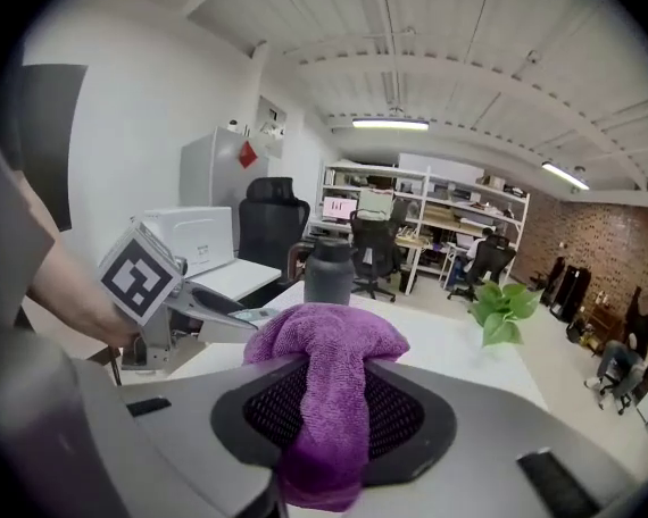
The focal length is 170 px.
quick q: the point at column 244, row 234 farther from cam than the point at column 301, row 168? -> no
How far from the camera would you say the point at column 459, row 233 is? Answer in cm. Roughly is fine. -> 244
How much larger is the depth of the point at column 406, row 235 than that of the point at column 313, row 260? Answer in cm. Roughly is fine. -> 183
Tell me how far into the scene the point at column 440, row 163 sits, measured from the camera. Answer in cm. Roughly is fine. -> 328
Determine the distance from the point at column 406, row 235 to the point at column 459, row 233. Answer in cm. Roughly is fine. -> 118
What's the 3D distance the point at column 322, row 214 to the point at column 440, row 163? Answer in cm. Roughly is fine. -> 312
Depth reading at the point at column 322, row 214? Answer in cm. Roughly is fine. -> 317
